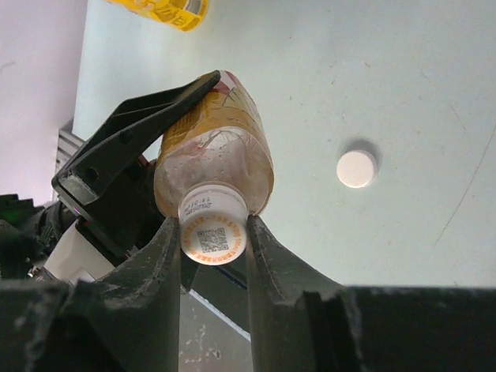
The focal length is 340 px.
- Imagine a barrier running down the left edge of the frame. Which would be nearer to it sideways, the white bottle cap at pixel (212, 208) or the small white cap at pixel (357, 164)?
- the white bottle cap
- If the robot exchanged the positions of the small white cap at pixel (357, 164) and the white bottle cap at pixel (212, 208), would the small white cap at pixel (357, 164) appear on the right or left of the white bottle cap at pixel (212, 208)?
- left
